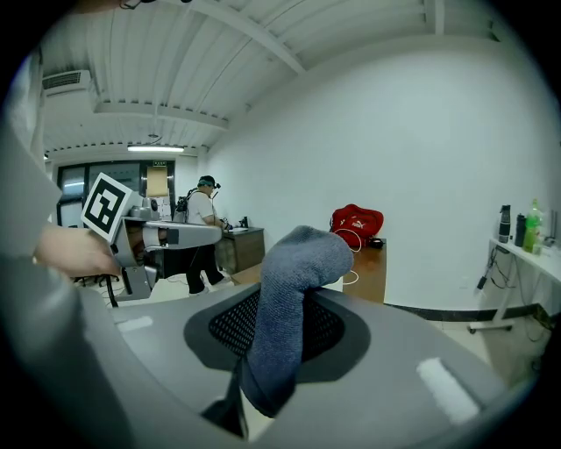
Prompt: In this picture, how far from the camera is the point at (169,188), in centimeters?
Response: About 312.9 centimeters

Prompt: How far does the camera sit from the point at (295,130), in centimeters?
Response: About 135.0 centimeters

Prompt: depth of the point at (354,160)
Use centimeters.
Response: About 99.8 centimeters

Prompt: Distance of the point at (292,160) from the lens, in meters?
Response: About 1.439 meters

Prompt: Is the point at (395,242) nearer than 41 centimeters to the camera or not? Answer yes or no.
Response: No

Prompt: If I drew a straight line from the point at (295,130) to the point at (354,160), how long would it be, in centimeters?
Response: About 78.2 centimeters

